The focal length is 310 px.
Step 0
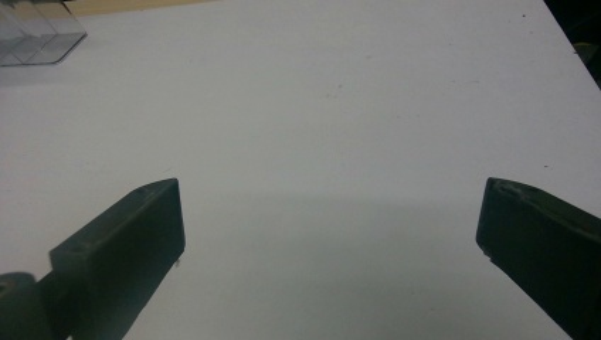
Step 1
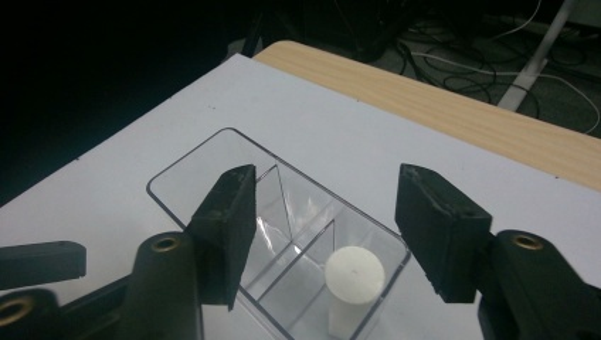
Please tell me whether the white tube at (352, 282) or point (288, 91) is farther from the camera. point (288, 91)
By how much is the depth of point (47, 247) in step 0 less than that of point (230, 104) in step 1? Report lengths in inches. 7.3 in
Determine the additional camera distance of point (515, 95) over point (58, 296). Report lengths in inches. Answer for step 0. about 5.4 in
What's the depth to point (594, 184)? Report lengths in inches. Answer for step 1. about 10.8 in
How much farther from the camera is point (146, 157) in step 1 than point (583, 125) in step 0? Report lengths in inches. 5.8 in
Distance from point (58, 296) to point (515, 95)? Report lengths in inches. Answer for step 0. about 9.3 in
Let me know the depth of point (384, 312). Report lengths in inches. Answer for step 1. about 8.0 in
